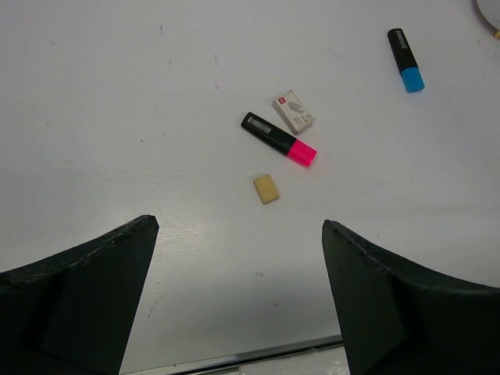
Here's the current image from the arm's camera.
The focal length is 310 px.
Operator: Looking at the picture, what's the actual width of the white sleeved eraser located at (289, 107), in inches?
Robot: 1.3 in
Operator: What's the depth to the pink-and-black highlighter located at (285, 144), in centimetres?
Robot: 39.4 cm
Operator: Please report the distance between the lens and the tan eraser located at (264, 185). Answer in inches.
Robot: 15.1 in
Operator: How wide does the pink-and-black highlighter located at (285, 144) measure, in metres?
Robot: 0.025 m
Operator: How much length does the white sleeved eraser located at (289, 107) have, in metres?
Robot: 0.054 m
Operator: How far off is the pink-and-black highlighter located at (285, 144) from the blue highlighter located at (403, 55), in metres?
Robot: 0.242 m
